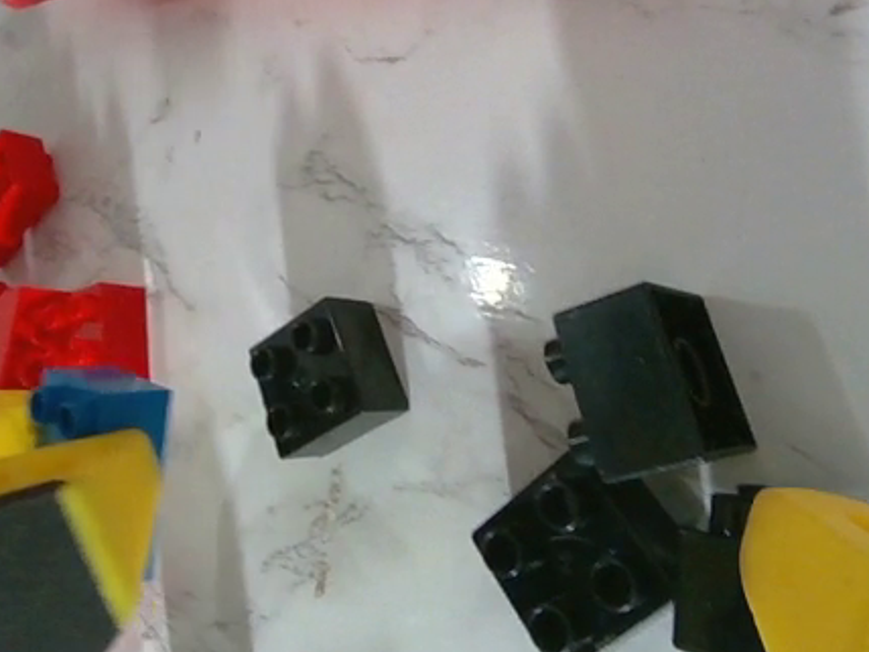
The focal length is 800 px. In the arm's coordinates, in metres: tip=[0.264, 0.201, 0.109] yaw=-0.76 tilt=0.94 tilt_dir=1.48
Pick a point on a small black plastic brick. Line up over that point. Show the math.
Small black plastic brick: at (327, 374)
Spot straight below the gripper: (616, 491)
Gap right in the image ≈ -0.072 m
Gap up in the image ≈ 0.024 m
Image right, in the arm's axes = (cos(yaw), sin(yaw)) = (cos(-0.76), sin(-0.76)) = (0.725, -0.689)
Image up, in the arm's axes = (-sin(yaw), cos(yaw)) = (0.689, 0.725)
Move = gap right × image right + gap up × image up = -0.072 × (0.725, -0.689) + 0.024 × (0.689, 0.725) = (-0.036, 0.067) m
New position = tip + move = (0.264, 0.201) + (-0.036, 0.067) = (0.228, 0.268) m
Length of the move = √((-0.036)² + 0.067²) = 0.076 m
Lined up before the move (within 0.02 m)? 0.076 ≥ 0.02, so no
